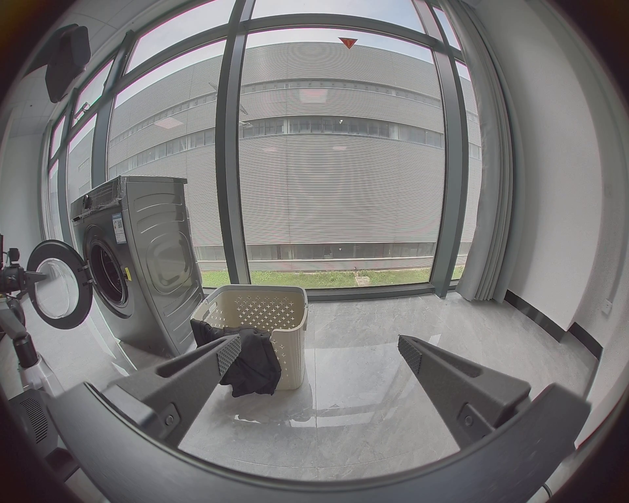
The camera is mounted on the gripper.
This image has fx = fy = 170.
1. The point at (252,224) and the point at (270,184): distance (cm)? No need to be exact. Just the number.
28
2. From where the camera sits, does the point at (397,322) lie nearer than the point at (252,224)?
Yes.
3. As seen in the photo, which lies farther from the camera: the point at (273,267) or the point at (345,131)?
point at (273,267)
4. What is the distance between the camera and the point at (208,204) (cm)? No need to be exact. Just the number.
99
5. Compute the norm of the vector from the point at (273,267) to the point at (208,204). Answer in cm. No need to be exact. Just the number.
62
6. The point at (341,318) is how far from the camera (cm)? No need to be exact. Just the number.
99
